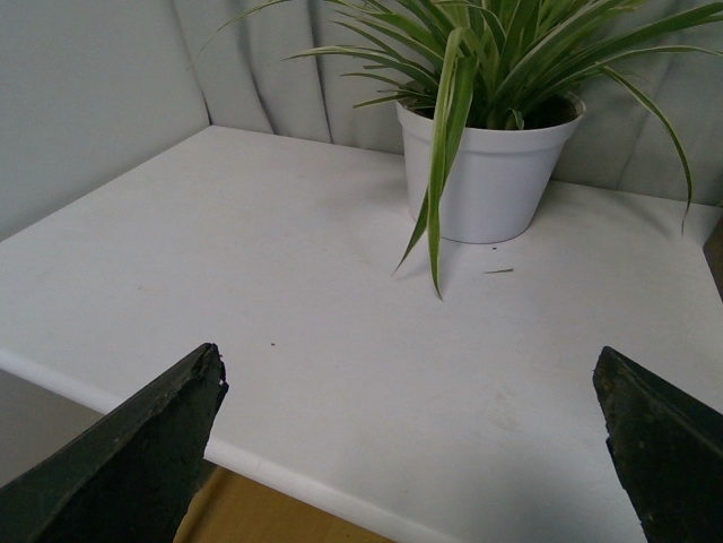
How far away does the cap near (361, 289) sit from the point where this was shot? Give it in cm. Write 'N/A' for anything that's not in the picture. N/A
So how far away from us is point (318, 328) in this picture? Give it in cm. Maybe 39.0cm.
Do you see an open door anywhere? no
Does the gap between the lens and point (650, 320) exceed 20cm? yes
